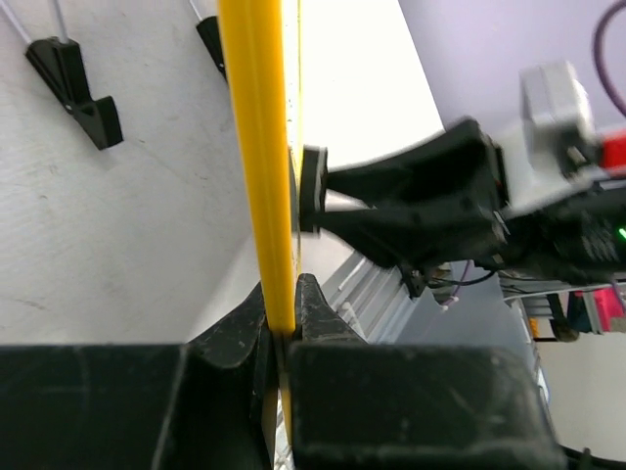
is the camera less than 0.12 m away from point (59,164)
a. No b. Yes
a. No
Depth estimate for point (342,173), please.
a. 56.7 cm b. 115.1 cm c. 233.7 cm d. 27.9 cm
d. 27.9 cm
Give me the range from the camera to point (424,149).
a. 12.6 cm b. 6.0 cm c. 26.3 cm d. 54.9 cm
c. 26.3 cm
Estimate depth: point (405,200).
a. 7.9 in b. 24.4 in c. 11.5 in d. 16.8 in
c. 11.5 in
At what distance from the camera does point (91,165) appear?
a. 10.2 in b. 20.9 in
a. 10.2 in
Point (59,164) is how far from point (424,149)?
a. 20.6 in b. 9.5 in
b. 9.5 in
